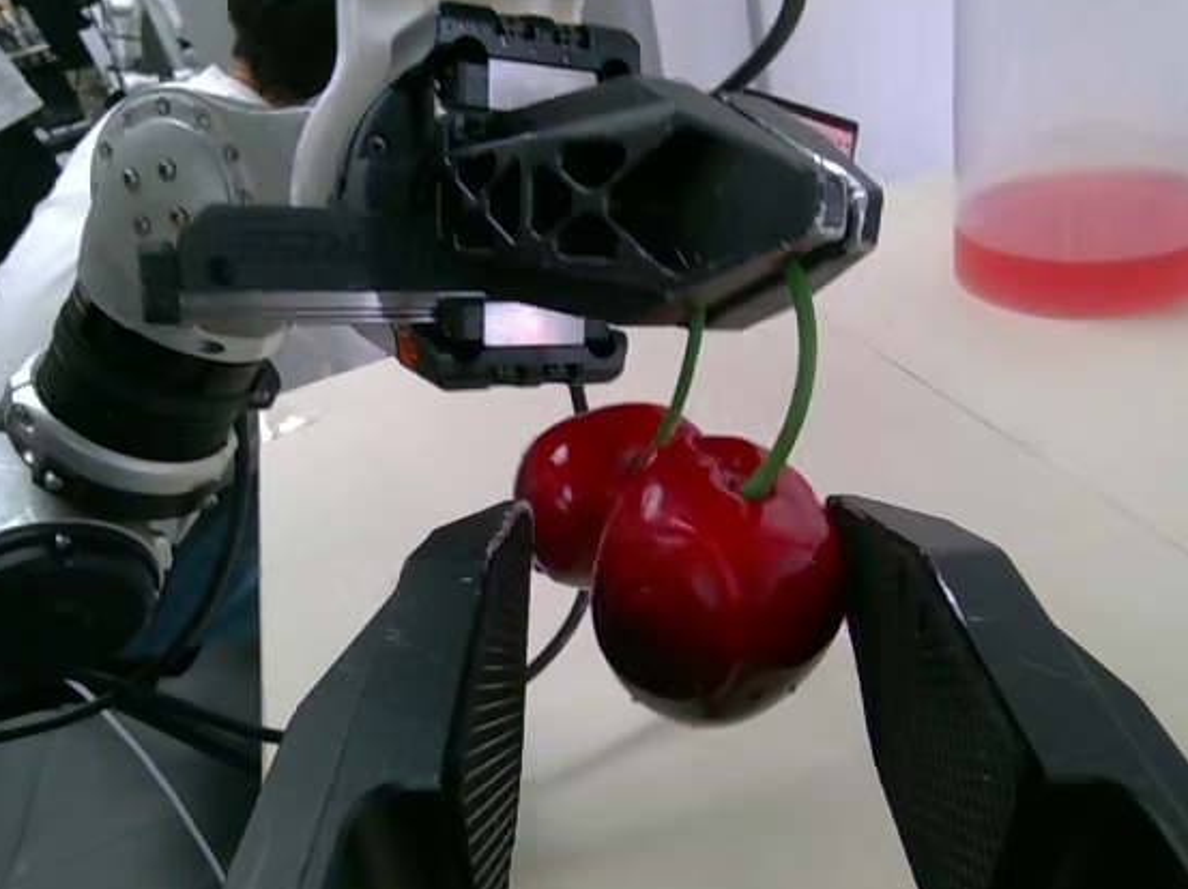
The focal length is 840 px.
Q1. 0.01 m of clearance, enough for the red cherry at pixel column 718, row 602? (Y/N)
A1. N

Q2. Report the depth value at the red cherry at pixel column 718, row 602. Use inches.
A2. Somewhere near 3.2 in.

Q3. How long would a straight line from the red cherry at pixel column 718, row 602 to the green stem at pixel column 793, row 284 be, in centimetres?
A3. I get 3.4 cm.

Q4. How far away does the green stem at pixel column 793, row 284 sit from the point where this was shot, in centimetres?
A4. Maybe 8.7 cm.

